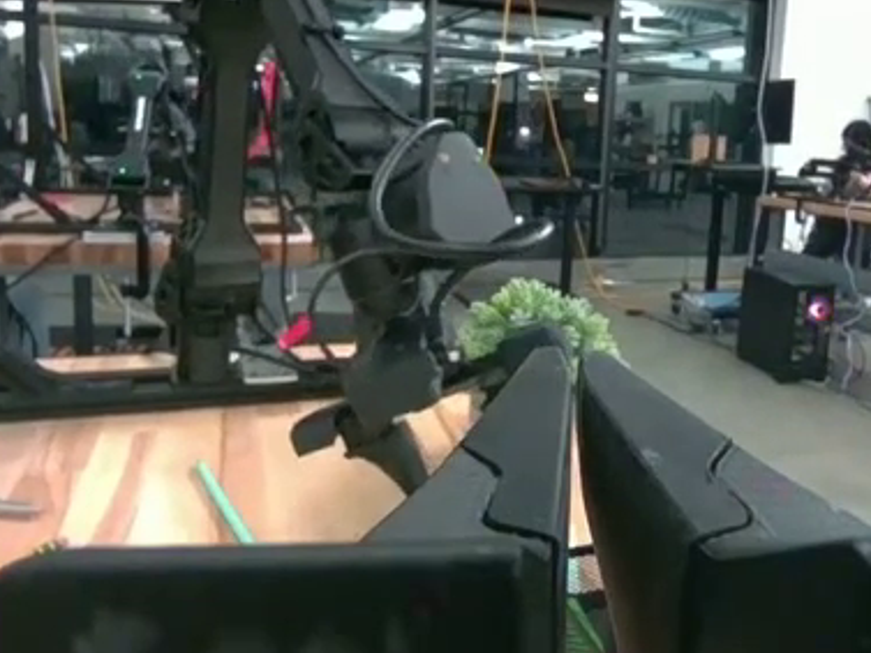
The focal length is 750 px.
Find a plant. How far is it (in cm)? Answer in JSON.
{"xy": [527, 303], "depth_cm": 61.1}
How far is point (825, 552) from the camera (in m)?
0.043
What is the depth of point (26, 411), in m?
0.649
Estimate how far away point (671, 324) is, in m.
4.409
